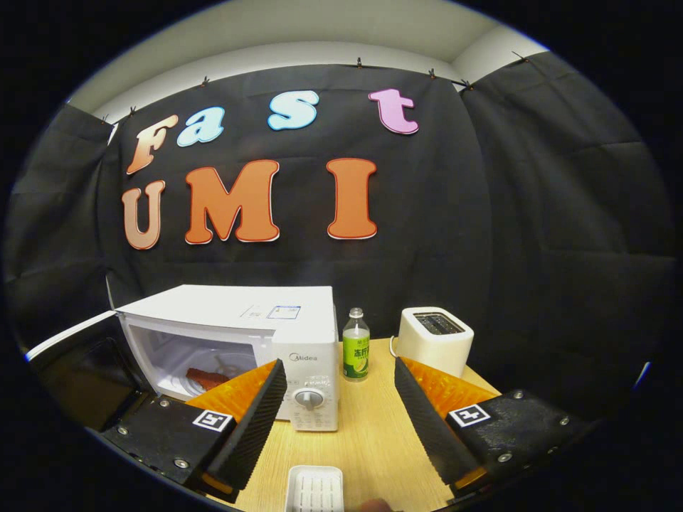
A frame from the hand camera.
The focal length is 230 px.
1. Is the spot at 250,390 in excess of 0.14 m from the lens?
No
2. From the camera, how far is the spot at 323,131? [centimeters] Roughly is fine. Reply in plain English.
The depth of the spot at 323,131 is 70 cm.
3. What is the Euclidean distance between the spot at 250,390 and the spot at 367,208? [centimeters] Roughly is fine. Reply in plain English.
The distance of the spot at 250,390 from the spot at 367,208 is about 70 cm.
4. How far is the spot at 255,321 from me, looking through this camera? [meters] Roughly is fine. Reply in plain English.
The depth of the spot at 255,321 is 0.29 m.
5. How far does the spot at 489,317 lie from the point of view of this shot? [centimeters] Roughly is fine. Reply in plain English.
The estimated depth of the spot at 489,317 from the camera is 74 cm.
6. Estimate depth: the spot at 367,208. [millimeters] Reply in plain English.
Measured from the camera, the spot at 367,208 is 727 mm away.
